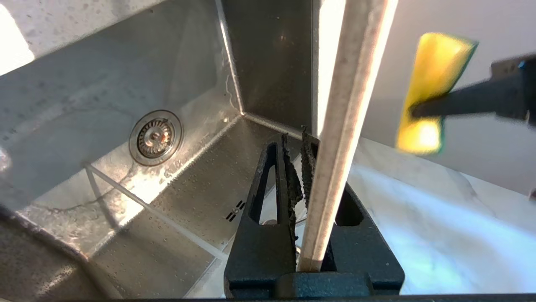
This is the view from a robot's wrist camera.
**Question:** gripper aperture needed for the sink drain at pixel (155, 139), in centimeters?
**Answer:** Around 11.3 cm, I'd say.

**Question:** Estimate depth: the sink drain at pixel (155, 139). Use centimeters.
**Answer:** The sink drain at pixel (155, 139) sits about 52.7 cm away.

